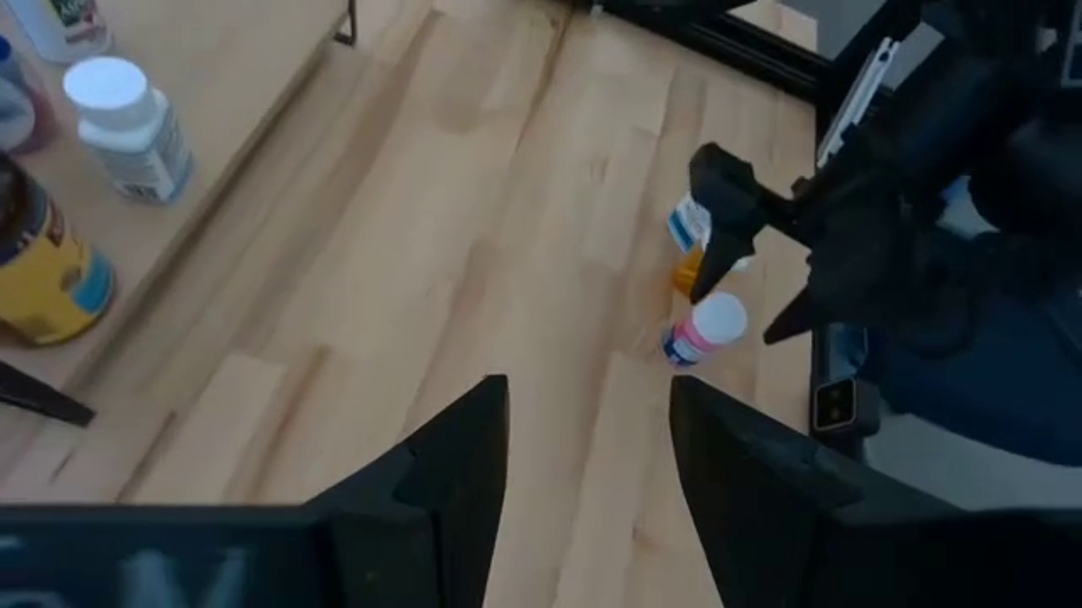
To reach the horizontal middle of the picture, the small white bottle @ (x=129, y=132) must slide right.
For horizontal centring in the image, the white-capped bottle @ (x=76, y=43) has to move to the right.
